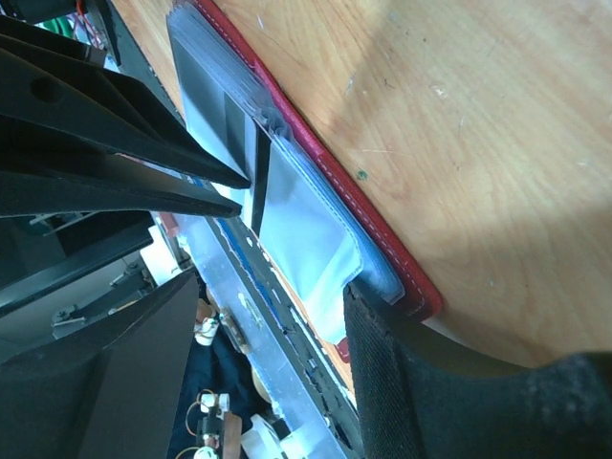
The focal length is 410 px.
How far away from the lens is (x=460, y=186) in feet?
0.291

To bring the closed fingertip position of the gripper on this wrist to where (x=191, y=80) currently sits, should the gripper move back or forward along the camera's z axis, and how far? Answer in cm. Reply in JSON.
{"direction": "forward", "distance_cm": 1.9}

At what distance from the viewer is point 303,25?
110 mm

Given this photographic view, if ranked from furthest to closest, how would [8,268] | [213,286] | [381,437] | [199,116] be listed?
[8,268]
[213,286]
[199,116]
[381,437]

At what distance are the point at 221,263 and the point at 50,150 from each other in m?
0.304

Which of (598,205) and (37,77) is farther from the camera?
(37,77)

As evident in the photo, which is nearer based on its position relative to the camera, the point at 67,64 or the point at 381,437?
the point at 381,437

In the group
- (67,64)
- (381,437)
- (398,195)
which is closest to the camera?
(381,437)

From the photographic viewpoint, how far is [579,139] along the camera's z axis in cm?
6.3

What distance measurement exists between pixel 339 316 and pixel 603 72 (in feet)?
0.418

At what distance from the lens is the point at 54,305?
361.0 cm

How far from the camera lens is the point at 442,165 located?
9.0 cm

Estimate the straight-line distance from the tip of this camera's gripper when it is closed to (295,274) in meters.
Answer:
0.044

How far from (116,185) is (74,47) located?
0.235 feet

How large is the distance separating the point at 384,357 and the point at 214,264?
459 millimetres

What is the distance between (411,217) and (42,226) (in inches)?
236.25

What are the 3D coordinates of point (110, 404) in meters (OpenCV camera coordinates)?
(-0.036, 0.032, 0.073)

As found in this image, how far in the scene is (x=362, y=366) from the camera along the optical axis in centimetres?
10.7

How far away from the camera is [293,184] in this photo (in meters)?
0.144

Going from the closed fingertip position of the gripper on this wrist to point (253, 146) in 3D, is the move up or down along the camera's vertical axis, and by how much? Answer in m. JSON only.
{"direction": "up", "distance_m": 0.050}

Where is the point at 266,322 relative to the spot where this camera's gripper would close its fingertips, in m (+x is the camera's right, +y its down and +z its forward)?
(-0.022, 0.066, 0.227)

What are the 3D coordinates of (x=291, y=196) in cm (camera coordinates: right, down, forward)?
(-0.6, -1.2, 15.1)

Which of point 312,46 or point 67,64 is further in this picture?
point 67,64

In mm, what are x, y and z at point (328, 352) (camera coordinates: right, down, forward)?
(13, 73, 247)

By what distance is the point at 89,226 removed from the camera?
5195 mm

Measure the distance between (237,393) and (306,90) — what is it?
1.054m

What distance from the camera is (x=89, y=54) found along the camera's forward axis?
17.3 centimetres
